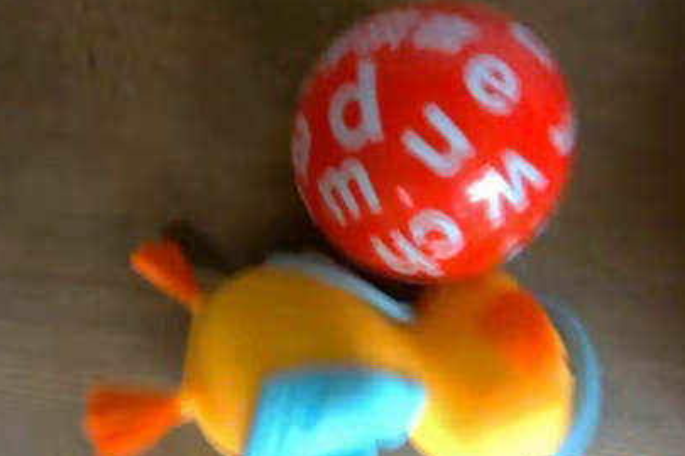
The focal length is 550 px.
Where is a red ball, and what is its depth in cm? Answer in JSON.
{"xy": [433, 130], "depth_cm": 10.4}
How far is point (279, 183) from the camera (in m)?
0.164
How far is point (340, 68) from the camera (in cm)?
11.2
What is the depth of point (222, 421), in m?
0.120
